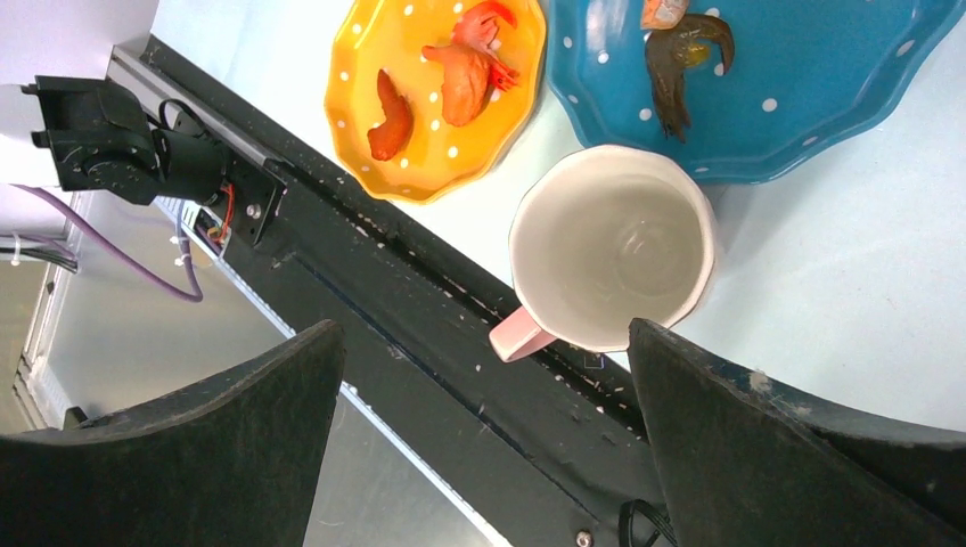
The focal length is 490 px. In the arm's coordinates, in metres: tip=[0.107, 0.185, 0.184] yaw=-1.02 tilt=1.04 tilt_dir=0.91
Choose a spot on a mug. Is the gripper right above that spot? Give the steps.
Mug: at (612, 230)
Going straight down, the gripper lands at: (574, 323)
Gap right in the picture ≈ -0.004 m
Gap up in the picture ≈ 0.049 m
Picture right, in the arm's axes = (cos(yaw), sin(yaw)) = (cos(-1.02), sin(-1.02)) = (0.523, -0.852)
Picture up, in the arm's axes = (-sin(yaw), cos(yaw)) = (0.852, 0.523)
Move = gap right · picture right + gap up · picture up = -0.004 · (0.523, -0.852) + 0.049 · (0.852, 0.523) = (0.040, 0.029) m
Target = tip + move = (0.107, 0.185) + (0.040, 0.029) = (0.147, 0.214) m
Length of the move = √(0.040² + 0.029²) = 0.049 m
Lined up (within 0.02 m)? 0.049 ≥ 0.02, so no
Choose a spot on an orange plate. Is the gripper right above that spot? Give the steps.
Orange plate: at (448, 156)
Going straight down, the gripper lands at: (574, 323)
Gap right in the picture ≈ -0.131 m
Gap up in the picture ≈ 0.116 m
Picture right, in the arm's axes = (cos(yaw), sin(yaw)) = (cos(-1.02), sin(-1.02)) = (0.523, -0.852)
Picture up, in the arm's axes = (-sin(yaw), cos(yaw)) = (0.852, 0.523)
Move = gap right · picture right + gap up · picture up = -0.131 · (0.523, -0.852) + 0.116 · (0.852, 0.523) = (0.030, 0.172) m
Target = tip + move = (0.107, 0.185) + (0.030, 0.172) = (0.137, 0.357) m
Length of the move = √(0.030² + 0.172²) = 0.175 m
Lined up (within 0.02 m)? 0.175 ≥ 0.02, so no
